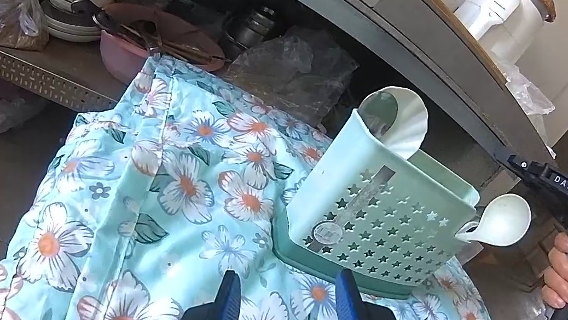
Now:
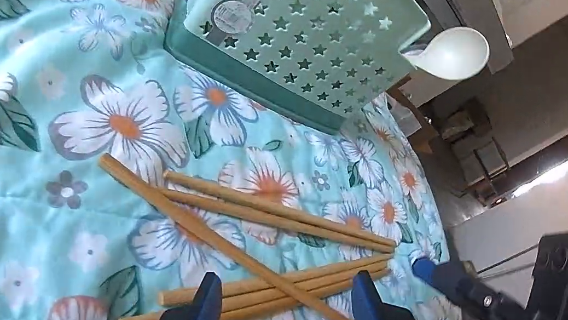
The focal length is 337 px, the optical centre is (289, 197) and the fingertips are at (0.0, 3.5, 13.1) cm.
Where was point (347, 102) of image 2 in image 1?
[416, 276]
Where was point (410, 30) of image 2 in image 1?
[463, 221]
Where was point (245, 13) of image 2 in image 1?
[338, 231]
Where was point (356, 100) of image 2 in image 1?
[423, 273]
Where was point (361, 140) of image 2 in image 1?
[429, 296]
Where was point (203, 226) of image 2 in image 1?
out of view
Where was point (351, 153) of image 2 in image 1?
[420, 312]
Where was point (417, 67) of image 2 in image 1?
[470, 241]
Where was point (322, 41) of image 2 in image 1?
[396, 243]
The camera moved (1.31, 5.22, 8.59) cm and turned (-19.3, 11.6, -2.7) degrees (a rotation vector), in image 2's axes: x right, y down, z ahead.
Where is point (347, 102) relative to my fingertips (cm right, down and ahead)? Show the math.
In image 1: (416, 276)
Lens distortion: too large to triangulate
Estimated depth: about 28.3 cm
Right of the camera: about 5.0 cm
Down from the camera: about -8.3 cm
Offset = (right, down, depth) - fingertips = (5.0, -8.3, 28.3) - (0.0, 3.5, 13.1) = (5.0, -11.8, 15.2) cm
If I closed now, would that point be between the fingertips? no
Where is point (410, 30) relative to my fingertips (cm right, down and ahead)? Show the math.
In image 1: (463, 221)
Lens distortion: too large to triangulate
Estimated depth: about 21.4 cm
Right of the camera: about 8.8 cm
Down from the camera: about -12.2 cm
Offset = (right, down, depth) - fingertips = (8.8, -12.2, 21.4) - (0.0, 3.5, 13.1) = (8.8, -15.7, 8.3) cm
If I closed now, would that point be between the fingertips? no
